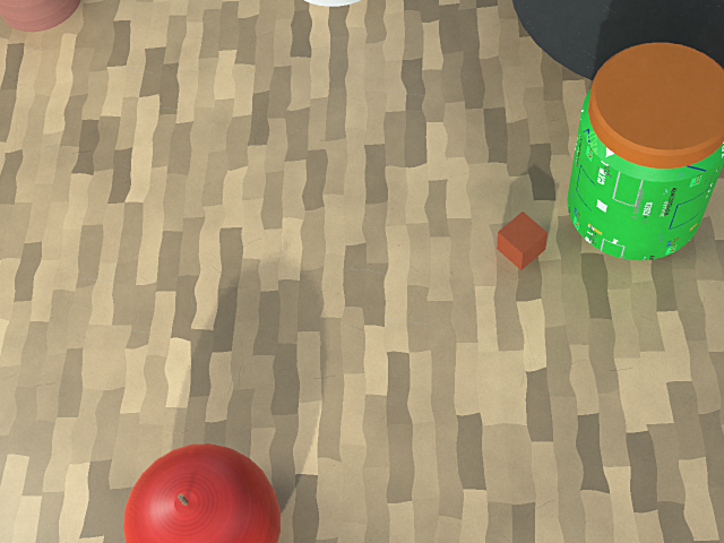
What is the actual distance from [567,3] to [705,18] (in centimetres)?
7.8

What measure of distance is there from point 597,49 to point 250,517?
34.6 cm

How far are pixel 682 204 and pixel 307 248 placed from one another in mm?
212

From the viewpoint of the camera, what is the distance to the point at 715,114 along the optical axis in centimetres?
50.1

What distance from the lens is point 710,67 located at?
0.515 m

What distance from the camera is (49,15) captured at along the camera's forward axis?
2.301ft

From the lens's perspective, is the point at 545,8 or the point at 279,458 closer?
the point at 279,458

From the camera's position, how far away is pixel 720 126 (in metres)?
0.498

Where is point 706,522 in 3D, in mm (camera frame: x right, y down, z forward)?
(171, 124, 515)

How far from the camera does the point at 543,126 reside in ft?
2.085

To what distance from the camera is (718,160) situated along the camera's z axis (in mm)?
512

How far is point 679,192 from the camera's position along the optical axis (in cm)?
52.0

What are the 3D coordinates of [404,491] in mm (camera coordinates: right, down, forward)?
(22, 114, 535)

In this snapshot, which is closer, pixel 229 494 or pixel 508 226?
pixel 229 494

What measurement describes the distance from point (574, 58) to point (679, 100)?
145mm

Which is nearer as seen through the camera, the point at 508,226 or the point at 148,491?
the point at 148,491

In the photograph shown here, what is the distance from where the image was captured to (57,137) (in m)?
0.665
